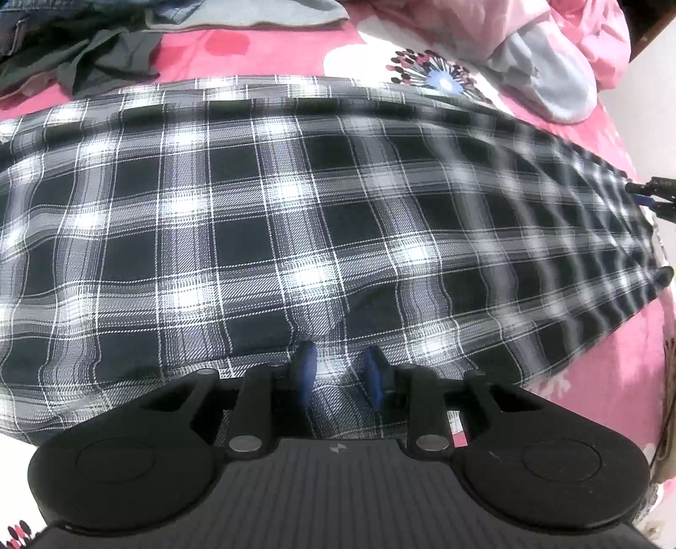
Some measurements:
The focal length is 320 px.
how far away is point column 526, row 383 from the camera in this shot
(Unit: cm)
17.2

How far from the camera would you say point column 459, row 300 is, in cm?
18.0

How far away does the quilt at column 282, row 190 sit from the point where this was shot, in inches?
7.0

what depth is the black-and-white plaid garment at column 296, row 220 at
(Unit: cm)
17.2

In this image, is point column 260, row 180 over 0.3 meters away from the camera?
No

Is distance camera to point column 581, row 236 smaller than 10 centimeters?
No

